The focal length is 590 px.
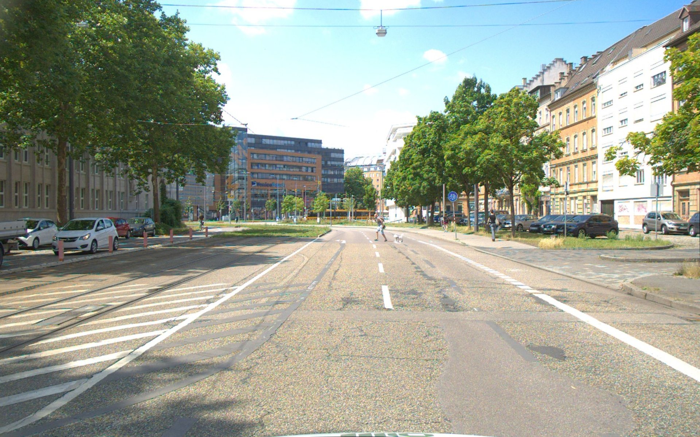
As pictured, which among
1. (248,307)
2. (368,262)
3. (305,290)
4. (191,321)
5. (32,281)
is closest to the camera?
(191,321)

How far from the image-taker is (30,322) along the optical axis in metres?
8.75

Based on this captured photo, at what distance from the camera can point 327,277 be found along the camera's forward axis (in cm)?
1489

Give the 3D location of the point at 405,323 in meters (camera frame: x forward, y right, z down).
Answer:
(8.89, 0.76, 1.56)

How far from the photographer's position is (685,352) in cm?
699

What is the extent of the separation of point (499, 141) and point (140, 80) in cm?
2068

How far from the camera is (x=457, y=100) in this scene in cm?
4289

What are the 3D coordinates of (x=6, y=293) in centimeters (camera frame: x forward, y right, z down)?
(1240, -736, 158)

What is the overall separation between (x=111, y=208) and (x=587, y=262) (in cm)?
5602

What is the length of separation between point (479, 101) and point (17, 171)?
36234mm

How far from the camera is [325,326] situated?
8.54 m

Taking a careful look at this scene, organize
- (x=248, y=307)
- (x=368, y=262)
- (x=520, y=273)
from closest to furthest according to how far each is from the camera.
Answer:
(x=248, y=307)
(x=520, y=273)
(x=368, y=262)

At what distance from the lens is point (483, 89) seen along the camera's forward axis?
44915 millimetres

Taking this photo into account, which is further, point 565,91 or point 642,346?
point 565,91

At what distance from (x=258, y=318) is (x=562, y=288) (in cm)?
745

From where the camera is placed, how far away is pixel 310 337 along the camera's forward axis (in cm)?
757

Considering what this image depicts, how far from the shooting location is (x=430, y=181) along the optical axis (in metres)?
62.9

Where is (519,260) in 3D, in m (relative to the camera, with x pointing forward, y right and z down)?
(22.06, 6.15, 1.62)

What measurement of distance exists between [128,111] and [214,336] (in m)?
26.8

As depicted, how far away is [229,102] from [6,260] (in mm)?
38817

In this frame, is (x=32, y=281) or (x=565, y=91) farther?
(x=565, y=91)

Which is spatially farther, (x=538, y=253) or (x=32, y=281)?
(x=538, y=253)

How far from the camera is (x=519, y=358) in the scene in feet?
21.8
